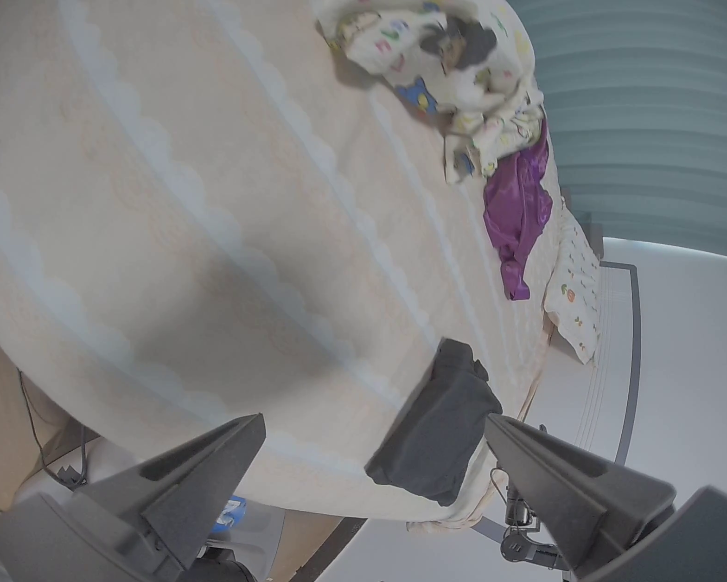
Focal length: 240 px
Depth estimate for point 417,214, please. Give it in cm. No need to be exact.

Approximately 21 centimeters.

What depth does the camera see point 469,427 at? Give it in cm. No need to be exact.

Approximately 27 centimeters.

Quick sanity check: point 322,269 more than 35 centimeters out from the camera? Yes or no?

No.

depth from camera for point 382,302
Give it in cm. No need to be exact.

Approximately 19 centimeters.

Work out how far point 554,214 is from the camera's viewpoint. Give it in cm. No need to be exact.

Approximately 77 centimeters.

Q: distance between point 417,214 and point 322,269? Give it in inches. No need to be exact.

Approximately 4 inches.

